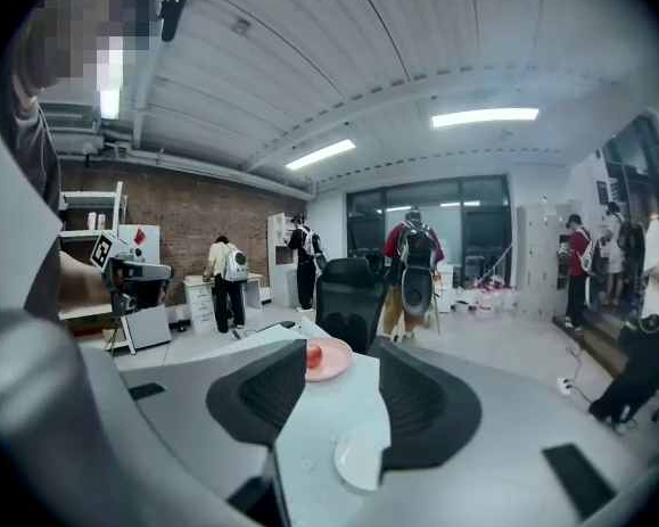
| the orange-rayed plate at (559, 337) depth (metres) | not in the image |
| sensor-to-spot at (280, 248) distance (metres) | 3.9 |
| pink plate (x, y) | (329, 357) |
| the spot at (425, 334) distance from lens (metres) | 2.0 |
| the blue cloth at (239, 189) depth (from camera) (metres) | blue cloth not found |
